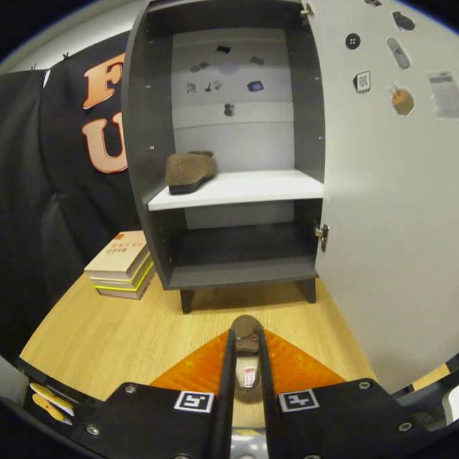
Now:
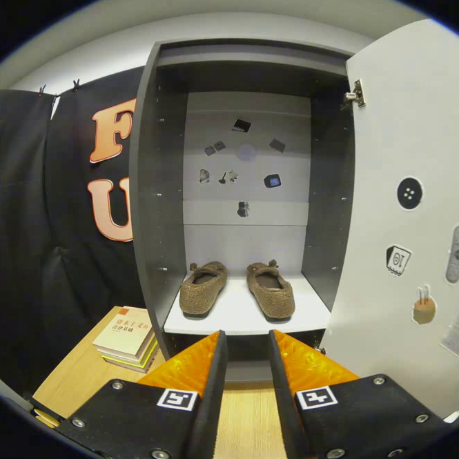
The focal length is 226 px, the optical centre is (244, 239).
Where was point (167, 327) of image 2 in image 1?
[153, 206]
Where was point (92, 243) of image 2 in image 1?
[88, 185]
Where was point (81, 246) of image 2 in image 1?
[78, 189]
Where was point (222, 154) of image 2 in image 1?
[206, 70]
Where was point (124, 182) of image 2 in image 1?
[117, 116]
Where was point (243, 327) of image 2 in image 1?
[233, 195]
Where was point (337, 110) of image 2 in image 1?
[302, 27]
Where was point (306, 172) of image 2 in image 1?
[286, 79]
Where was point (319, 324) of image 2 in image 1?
[314, 194]
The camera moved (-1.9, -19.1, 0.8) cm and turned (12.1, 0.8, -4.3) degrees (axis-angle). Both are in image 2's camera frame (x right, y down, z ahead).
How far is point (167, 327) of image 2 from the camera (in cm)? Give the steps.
In image 1: (153, 206)
Lens distortion: too large to triangulate
Depth by eye ≈ 37.7 cm
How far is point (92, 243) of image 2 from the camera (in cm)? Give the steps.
In image 1: (88, 185)
Lens distortion: too large to triangulate
Depth by eye ≈ 83.4 cm
